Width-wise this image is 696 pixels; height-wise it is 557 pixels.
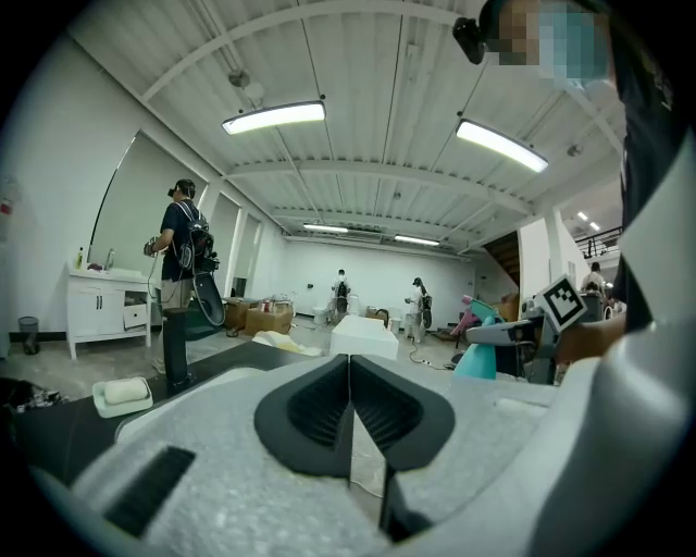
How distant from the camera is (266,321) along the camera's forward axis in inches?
104.55

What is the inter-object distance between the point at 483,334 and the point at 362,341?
68.96 inches

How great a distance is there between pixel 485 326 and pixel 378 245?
15.489ft

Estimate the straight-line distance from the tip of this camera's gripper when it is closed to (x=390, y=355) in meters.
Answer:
1.911

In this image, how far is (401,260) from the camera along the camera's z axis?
15.864ft

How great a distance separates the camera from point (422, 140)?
5.305ft

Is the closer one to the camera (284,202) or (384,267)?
(284,202)

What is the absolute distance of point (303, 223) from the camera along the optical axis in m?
4.236

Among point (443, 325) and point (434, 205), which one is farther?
point (443, 325)

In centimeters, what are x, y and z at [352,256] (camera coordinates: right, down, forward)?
(12.0, -58.4, 493.7)

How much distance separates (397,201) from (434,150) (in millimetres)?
1432

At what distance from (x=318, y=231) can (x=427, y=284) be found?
3.722m

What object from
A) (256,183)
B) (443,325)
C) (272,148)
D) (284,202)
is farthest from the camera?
(443,325)

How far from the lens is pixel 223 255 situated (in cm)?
296.7

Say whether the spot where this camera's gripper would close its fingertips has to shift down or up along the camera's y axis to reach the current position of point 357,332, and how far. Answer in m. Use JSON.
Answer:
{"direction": "down", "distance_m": 0.675}

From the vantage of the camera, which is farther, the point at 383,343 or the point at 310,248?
the point at 310,248

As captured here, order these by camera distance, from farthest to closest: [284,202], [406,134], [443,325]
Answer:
[443,325] → [284,202] → [406,134]

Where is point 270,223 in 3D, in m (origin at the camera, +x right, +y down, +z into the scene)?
(-2.282, -1.507, 4.379)

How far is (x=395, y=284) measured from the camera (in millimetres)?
4784

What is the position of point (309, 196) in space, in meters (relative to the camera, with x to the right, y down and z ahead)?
(-0.799, -1.601, 3.082)

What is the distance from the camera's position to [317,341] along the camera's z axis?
309.2 cm

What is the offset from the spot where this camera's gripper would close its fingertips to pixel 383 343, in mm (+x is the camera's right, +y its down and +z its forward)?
(386, 725, 1665)

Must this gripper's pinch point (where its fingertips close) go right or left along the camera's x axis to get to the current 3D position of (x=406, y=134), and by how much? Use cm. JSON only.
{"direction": "right", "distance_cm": 69.2}

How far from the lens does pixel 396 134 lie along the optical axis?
1.608 meters

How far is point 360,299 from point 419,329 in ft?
6.020

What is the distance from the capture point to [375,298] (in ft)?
15.680

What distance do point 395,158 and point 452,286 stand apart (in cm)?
428.4
